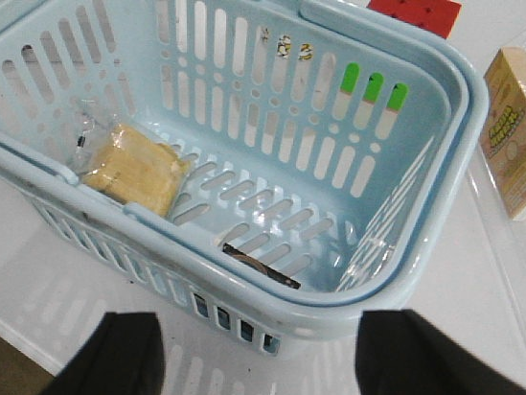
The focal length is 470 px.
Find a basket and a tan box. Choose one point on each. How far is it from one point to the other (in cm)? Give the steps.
Basket: at (327, 119), depth ≈ 39.2 cm
Tan box: at (518, 139), depth ≈ 44.7 cm
Difference across the image ≈ 18.9 cm
Depth difference = 44.7 - 39.2 = 5.5 cm
Distance = √(difference across the image² + depth difference²) = √(18.9² + 5.5²) = 19.7 cm
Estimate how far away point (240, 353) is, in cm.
38.3
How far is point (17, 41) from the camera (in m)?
0.325
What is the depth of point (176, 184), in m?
0.431
